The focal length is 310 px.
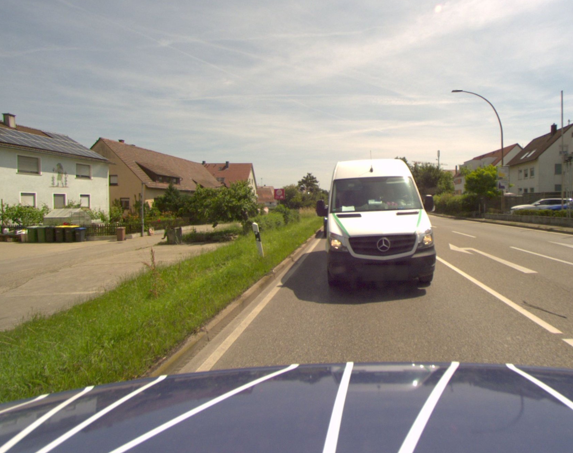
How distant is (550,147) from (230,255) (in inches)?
1810

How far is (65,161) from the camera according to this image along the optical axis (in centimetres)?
3105

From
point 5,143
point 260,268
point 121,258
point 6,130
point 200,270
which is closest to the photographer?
point 260,268

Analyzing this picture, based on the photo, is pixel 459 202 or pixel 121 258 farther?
pixel 459 202

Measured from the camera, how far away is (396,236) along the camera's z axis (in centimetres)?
486

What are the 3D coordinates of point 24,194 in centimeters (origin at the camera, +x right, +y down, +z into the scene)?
(-1894, -252, 2809)

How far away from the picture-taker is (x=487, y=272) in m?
6.45

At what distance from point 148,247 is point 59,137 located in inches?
834

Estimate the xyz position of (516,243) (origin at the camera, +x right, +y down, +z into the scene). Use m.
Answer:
(8.54, 0.68, 10.07)

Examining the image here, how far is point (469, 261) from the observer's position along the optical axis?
7.82 meters

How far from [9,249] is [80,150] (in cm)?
1440

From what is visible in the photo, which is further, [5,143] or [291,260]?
[5,143]

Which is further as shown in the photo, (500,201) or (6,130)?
(6,130)

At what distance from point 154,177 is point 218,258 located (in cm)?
3566

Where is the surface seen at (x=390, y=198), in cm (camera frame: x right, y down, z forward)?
(239, -63, 666)

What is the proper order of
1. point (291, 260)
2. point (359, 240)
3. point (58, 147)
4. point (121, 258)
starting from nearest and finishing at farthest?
point (359, 240) → point (291, 260) → point (121, 258) → point (58, 147)

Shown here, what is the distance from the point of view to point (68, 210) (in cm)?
2724

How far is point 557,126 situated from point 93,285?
53.7 m

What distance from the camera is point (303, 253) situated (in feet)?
34.9

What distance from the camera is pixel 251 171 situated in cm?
7711

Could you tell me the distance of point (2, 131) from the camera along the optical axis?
28285mm

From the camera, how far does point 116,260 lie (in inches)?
606

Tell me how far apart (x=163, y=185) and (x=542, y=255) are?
4331 centimetres
